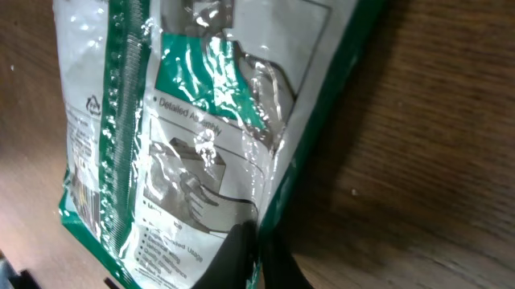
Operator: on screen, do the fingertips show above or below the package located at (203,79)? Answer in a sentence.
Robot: The fingertips appear below the package located at (203,79) in the shot.
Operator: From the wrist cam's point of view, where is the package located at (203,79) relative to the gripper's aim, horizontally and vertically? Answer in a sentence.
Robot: Move 1.7 cm to the left and 5.5 cm up to align with the package located at (203,79).
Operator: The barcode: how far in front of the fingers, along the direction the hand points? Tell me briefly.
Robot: 4.2 cm forward.
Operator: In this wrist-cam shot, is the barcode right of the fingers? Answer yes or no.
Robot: No
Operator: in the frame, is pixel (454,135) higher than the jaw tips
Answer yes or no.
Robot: Yes.
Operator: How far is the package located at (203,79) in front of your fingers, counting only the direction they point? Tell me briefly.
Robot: 1.3 cm from the fingertips.
